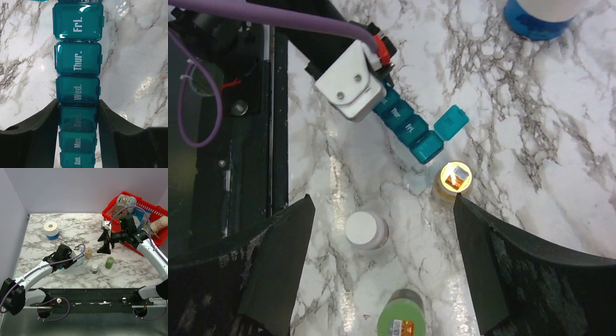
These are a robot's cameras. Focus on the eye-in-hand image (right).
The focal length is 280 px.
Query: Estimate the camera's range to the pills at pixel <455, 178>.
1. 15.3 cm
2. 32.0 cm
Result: 2.
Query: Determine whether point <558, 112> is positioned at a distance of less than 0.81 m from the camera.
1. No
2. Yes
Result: 2.
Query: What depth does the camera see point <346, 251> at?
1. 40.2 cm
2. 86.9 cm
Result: 1.
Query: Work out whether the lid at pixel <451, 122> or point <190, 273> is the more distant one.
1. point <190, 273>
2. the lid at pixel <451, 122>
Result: 2.
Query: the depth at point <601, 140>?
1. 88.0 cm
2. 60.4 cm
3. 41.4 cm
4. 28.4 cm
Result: 3.
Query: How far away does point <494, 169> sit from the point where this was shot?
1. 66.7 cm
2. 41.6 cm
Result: 2.
